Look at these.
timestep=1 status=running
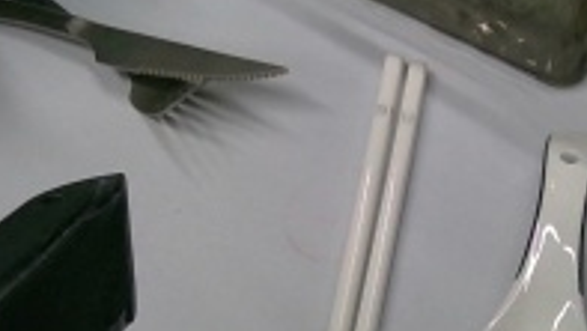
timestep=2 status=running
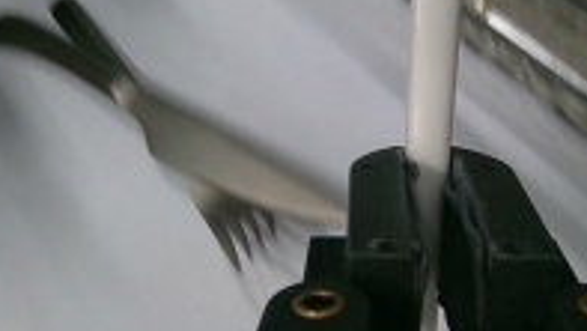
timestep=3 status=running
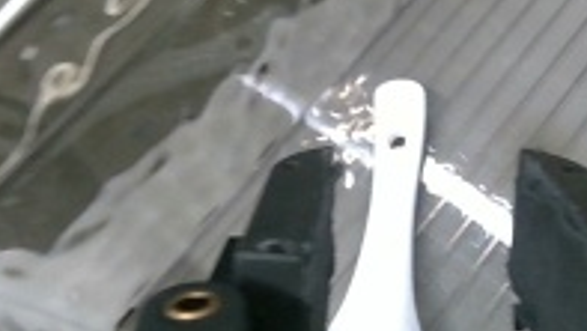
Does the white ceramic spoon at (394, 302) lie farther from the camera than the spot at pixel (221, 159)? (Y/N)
N.
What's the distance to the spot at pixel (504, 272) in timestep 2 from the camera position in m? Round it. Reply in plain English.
Around 0.07 meters.
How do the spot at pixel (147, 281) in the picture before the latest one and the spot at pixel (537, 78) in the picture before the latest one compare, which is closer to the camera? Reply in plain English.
Going with the spot at pixel (537, 78) in the picture before the latest one.
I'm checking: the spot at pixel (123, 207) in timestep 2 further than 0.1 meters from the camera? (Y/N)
Y.
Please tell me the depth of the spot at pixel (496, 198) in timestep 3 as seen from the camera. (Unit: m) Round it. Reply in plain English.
Estimated at 0.19 meters.
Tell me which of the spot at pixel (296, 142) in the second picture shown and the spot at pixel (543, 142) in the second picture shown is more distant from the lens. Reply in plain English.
The more distant is the spot at pixel (296, 142) in the second picture shown.
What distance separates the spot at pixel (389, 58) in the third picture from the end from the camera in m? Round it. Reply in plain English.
It's about 0.27 meters away.
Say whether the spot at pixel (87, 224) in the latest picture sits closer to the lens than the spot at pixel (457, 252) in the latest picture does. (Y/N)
N.
